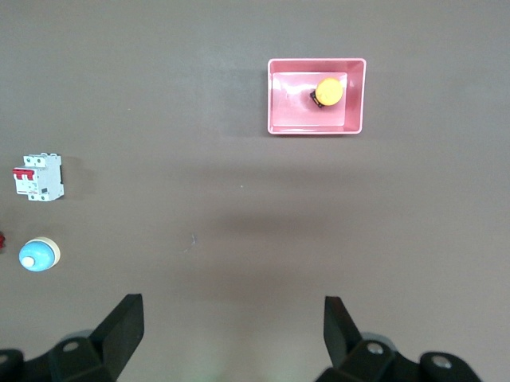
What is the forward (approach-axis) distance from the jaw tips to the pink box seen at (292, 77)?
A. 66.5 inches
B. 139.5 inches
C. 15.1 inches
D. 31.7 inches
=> C. 15.1 inches
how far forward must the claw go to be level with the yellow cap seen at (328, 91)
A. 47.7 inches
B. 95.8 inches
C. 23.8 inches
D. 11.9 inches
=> D. 11.9 inches
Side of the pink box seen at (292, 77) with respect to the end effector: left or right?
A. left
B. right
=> B. right
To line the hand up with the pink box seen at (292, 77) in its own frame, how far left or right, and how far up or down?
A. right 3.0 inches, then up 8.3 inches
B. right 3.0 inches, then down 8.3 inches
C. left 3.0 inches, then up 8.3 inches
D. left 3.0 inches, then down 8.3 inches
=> A. right 3.0 inches, then up 8.3 inches
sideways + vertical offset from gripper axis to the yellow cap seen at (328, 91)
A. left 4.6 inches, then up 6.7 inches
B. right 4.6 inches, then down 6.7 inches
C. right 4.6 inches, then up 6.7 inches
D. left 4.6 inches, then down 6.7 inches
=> C. right 4.6 inches, then up 6.7 inches
